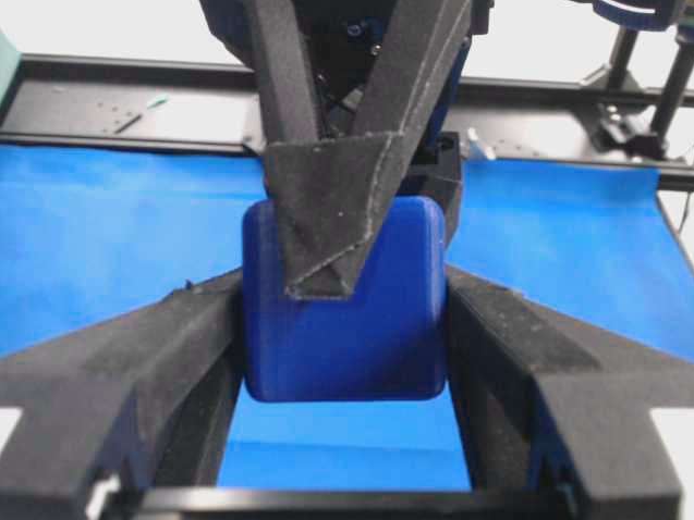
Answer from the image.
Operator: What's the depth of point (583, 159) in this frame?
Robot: The depth is 0.736 m.
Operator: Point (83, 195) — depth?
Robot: Point (83, 195) sits about 0.656 m away.
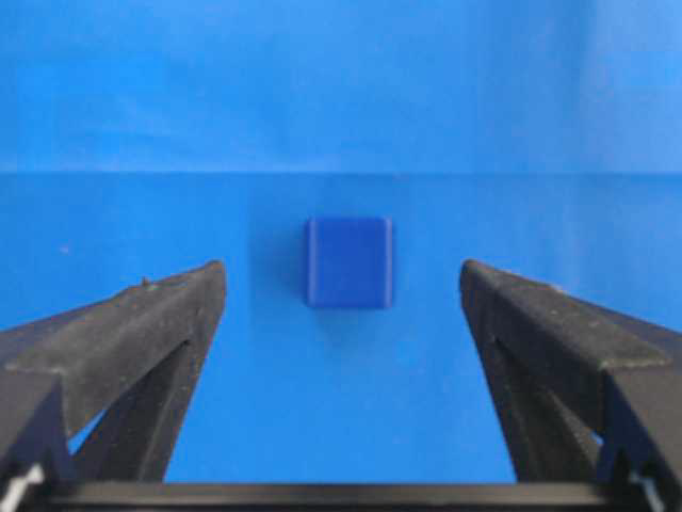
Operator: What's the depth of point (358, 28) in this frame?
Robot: The depth is 0.343 m.
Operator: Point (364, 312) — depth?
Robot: Point (364, 312) sits about 0.344 m away.
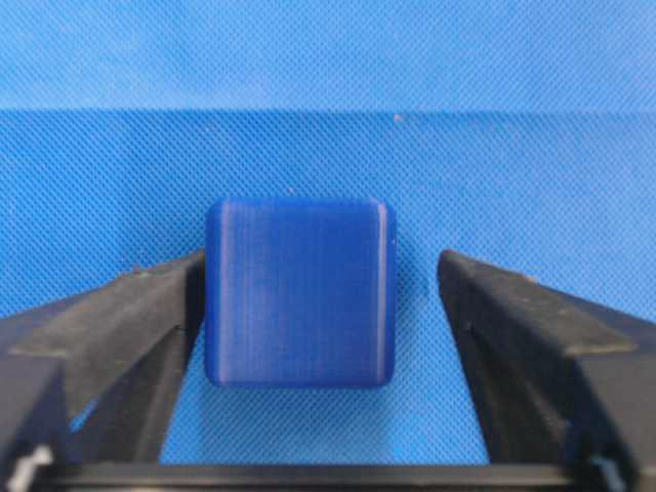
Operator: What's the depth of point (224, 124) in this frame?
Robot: The depth is 0.183 m.
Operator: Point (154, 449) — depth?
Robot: Point (154, 449) sits about 0.128 m away.
